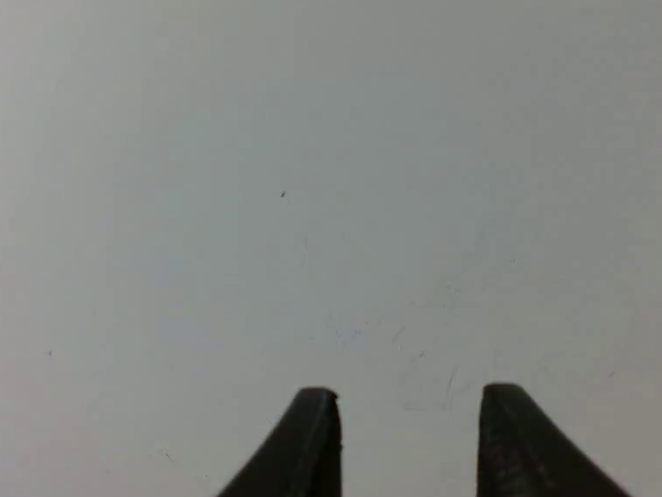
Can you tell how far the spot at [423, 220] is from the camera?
About 48.7 cm

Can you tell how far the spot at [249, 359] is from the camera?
About 52.9 cm

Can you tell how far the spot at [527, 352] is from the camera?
About 53.2 cm

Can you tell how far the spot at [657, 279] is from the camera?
About 50.4 cm

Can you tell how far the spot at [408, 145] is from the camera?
About 46.5 cm

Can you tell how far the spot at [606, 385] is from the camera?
About 54.5 cm

